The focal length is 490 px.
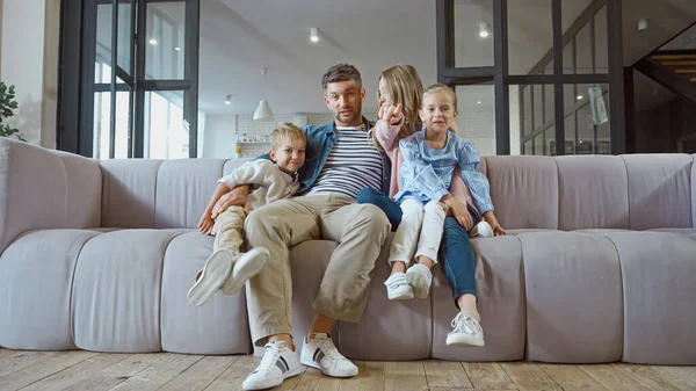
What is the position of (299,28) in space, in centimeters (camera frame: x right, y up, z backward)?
(-51, 176, -522)

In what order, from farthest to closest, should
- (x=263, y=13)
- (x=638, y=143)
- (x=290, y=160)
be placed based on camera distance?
1. (x=638, y=143)
2. (x=263, y=13)
3. (x=290, y=160)

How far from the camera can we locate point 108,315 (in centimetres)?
152

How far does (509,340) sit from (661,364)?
16.7 inches

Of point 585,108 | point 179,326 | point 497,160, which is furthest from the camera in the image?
point 585,108

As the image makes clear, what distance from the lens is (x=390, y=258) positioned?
4.63 ft

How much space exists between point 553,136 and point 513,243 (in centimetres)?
216

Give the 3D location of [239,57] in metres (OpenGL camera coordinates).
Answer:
(-1.34, 1.71, -6.12)

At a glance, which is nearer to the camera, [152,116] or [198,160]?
[198,160]

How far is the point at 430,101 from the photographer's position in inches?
69.8

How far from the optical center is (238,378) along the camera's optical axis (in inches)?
50.0

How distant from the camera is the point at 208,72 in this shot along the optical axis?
6727 millimetres

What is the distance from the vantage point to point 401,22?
16.6 feet

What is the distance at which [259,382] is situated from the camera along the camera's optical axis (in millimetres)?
1177

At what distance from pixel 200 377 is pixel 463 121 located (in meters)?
2.43

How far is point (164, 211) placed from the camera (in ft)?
7.27

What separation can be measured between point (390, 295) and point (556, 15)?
112 inches

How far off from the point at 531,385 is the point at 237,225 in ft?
2.97

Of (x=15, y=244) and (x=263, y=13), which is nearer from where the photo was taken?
(x=15, y=244)

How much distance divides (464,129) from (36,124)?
302 centimetres

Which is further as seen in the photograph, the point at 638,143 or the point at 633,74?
the point at 638,143

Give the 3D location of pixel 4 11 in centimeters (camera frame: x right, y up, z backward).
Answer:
(-244, 131, -351)

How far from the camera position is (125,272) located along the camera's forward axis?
1526 millimetres
